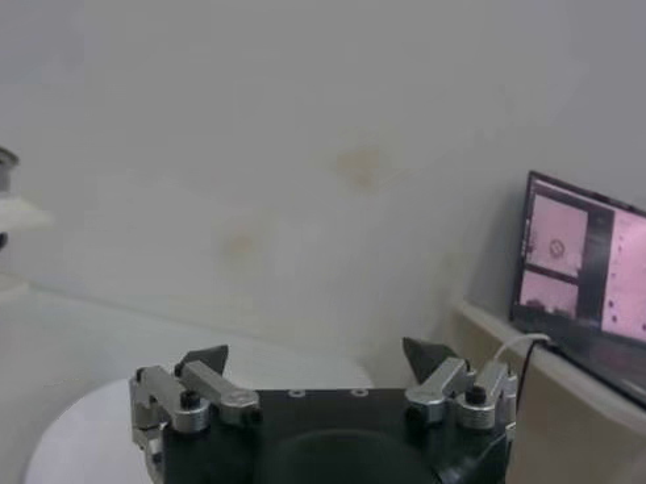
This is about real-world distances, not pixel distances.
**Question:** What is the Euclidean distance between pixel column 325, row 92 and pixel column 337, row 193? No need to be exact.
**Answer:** approximately 16 centimeters

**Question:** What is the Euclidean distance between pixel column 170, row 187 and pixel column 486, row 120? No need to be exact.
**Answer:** approximately 54 centimeters

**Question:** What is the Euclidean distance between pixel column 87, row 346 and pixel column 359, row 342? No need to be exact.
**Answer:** approximately 44 centimeters

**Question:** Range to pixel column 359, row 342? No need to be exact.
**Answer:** approximately 77 centimeters

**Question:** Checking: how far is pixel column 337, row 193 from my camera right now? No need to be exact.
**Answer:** approximately 72 centimeters

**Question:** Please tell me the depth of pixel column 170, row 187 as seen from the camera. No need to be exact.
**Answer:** approximately 66 centimeters

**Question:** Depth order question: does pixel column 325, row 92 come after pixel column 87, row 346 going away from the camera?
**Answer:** yep

